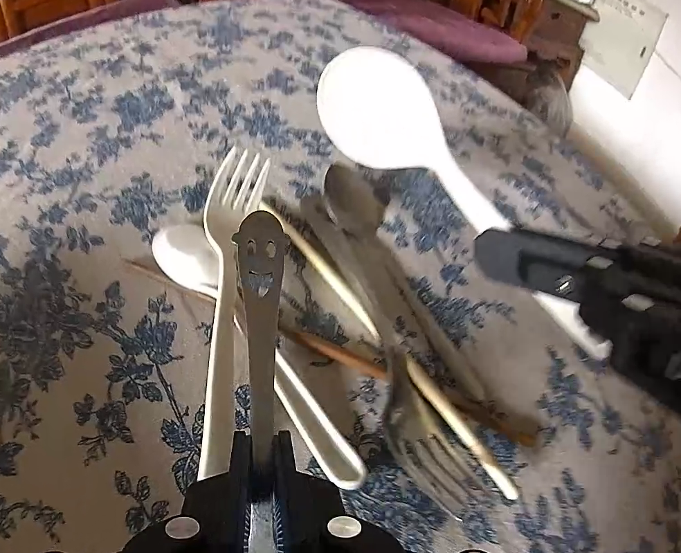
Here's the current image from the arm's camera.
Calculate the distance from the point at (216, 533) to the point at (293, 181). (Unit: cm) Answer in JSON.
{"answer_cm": 20.4}
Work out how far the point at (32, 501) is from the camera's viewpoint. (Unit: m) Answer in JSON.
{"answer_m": 0.110}
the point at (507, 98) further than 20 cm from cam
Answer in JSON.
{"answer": true}
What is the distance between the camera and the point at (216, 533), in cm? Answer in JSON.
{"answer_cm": 6.9}
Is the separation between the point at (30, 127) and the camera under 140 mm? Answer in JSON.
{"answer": false}
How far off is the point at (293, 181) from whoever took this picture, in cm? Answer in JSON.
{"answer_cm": 24.4}
